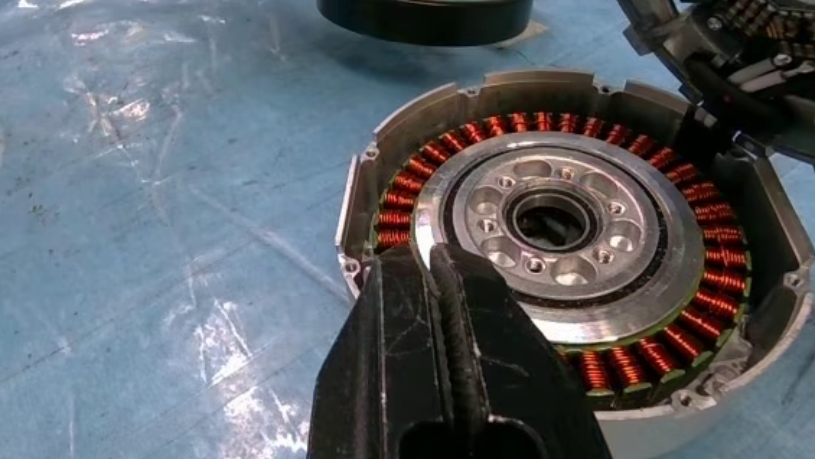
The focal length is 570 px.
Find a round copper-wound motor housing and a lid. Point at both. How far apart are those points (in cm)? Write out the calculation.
Round copper-wound motor housing: at (623, 173), depth: about 12.9 cm
Lid: at (729, 7), depth: about 10.9 cm
Difference across the image: about 3.3 cm
Depth difference = 12.9 - 10.9 = 2.0 cm
Straight-line distance = sqrt(difference across the image^2 + depth difference^2) = sqrt(3.3^2 + 2.0^2) = 3.9 cm
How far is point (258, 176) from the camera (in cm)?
18.6
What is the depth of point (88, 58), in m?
0.25
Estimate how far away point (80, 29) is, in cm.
27.1
